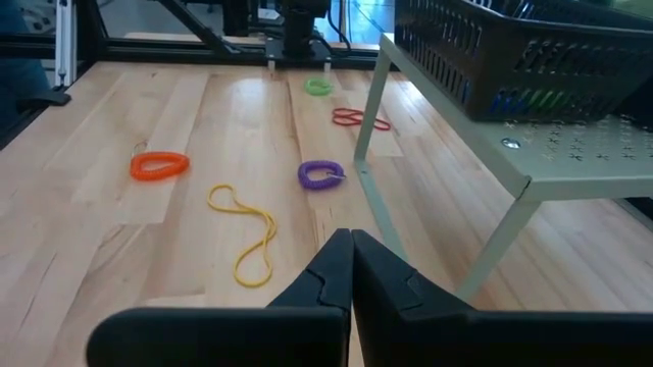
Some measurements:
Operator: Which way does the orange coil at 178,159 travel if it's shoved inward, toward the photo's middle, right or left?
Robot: right
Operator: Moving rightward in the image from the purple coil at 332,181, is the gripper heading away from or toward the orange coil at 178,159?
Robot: away from
